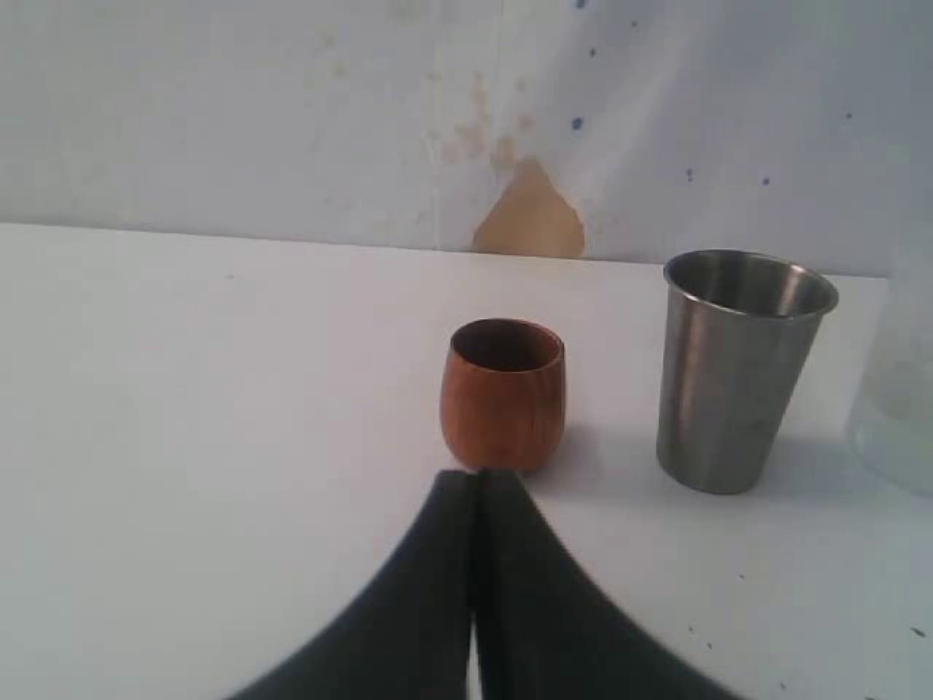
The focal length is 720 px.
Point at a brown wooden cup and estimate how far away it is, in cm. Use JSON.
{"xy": [502, 394], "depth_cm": 37.5}
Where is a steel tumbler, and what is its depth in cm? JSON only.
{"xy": [741, 368], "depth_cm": 35.3}
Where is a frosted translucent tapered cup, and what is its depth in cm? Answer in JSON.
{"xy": [898, 394], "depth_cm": 40.5}
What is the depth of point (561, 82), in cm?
63.7
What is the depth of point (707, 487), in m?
0.401
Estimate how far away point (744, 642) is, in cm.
31.5
